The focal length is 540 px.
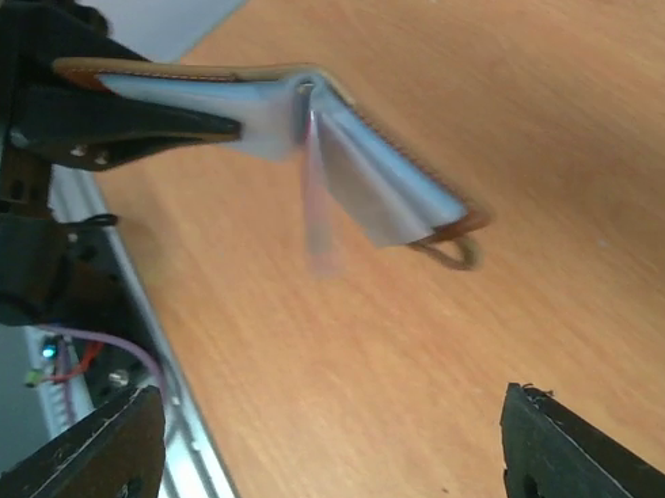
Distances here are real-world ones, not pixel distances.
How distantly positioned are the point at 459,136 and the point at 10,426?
1.583ft

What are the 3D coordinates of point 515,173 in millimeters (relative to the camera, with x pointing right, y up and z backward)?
(139, 58, -406)

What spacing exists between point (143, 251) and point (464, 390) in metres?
0.33

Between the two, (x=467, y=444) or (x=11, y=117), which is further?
(x=467, y=444)

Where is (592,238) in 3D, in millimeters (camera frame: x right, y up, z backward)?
(178, 8, -365)

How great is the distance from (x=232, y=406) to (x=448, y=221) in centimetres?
30.3

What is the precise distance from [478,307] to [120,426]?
1.073 feet

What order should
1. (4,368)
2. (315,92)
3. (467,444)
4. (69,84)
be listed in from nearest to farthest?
(315,92), (69,84), (467,444), (4,368)

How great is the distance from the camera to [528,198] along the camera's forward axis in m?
0.39

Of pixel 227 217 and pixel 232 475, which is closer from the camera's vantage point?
pixel 232 475

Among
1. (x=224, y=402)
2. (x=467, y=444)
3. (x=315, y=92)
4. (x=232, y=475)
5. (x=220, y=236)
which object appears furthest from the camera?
(x=220, y=236)

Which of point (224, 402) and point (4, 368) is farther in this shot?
point (4, 368)

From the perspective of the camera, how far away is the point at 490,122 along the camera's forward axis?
0.43 metres

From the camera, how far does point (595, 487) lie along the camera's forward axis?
6.6 cm

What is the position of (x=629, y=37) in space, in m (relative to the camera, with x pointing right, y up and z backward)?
(0.235, 0.167, -0.413)

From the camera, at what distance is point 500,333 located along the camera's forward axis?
36.5cm

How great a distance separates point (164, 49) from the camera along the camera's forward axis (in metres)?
0.70

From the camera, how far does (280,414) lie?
403 millimetres

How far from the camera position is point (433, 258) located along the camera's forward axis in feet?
1.33

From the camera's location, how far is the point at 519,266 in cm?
37.7

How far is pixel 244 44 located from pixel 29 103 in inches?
17.69

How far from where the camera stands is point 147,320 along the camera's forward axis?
1.591 feet

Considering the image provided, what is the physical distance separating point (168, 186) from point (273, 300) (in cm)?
19.1
